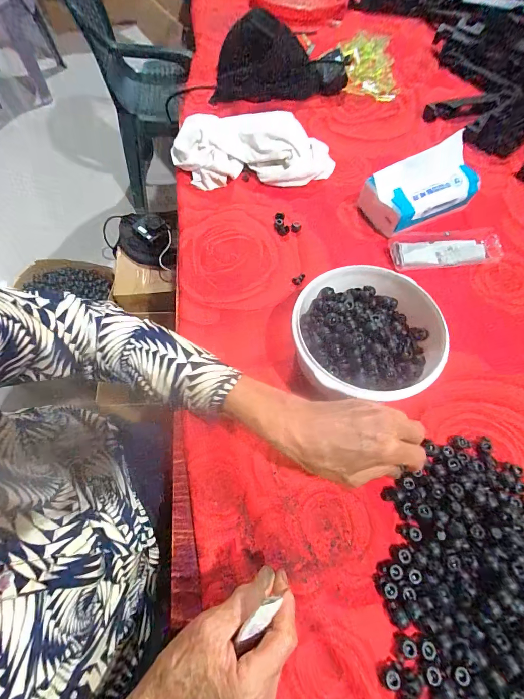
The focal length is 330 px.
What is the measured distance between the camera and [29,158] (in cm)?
137.8

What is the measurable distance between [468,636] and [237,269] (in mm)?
458

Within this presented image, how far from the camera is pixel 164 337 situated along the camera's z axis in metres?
0.321

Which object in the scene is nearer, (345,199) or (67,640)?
(67,640)

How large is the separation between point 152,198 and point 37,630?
4.372ft

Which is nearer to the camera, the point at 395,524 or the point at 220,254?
the point at 395,524

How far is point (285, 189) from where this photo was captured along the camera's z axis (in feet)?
1.774

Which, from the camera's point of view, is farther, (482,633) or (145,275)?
(145,275)

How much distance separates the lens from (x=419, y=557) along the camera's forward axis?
309mm

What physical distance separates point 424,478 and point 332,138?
58.2cm

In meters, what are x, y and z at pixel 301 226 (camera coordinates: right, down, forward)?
(0.061, -0.189, 0.504)

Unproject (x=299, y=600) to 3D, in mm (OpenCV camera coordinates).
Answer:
(34, 225, 294)

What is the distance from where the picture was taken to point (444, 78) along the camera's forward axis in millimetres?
675

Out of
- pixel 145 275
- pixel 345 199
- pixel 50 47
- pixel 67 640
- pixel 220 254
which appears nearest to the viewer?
pixel 67 640

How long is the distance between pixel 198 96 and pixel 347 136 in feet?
1.031

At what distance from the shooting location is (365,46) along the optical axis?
0.712m

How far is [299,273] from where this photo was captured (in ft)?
1.527

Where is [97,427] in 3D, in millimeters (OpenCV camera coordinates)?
(-207, 98, 412)

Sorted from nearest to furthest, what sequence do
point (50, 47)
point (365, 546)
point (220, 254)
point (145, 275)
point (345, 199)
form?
1. point (365, 546)
2. point (220, 254)
3. point (345, 199)
4. point (145, 275)
5. point (50, 47)

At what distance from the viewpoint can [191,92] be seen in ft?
2.163

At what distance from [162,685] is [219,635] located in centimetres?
5.1

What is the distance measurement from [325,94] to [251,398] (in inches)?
26.74

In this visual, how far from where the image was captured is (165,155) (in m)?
1.134
